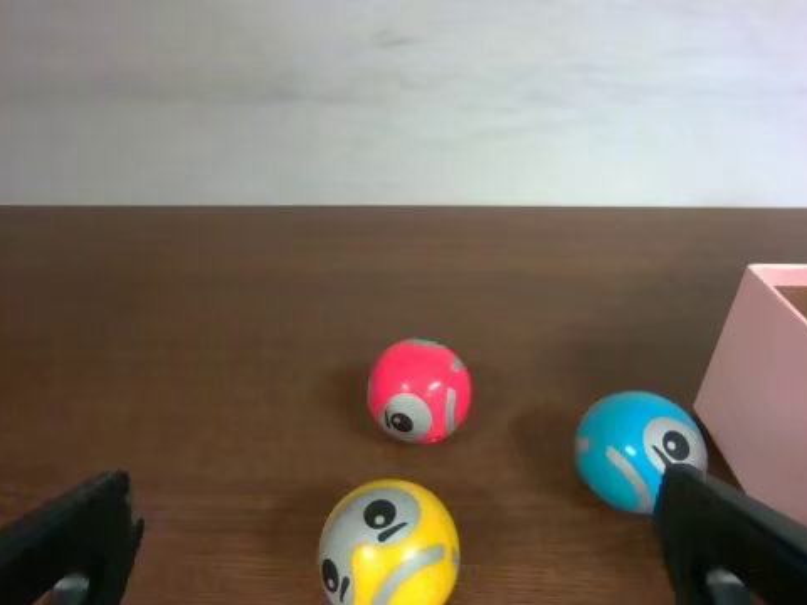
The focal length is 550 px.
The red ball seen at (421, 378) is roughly 56 millimetres across.
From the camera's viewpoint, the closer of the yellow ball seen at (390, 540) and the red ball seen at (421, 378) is the yellow ball.
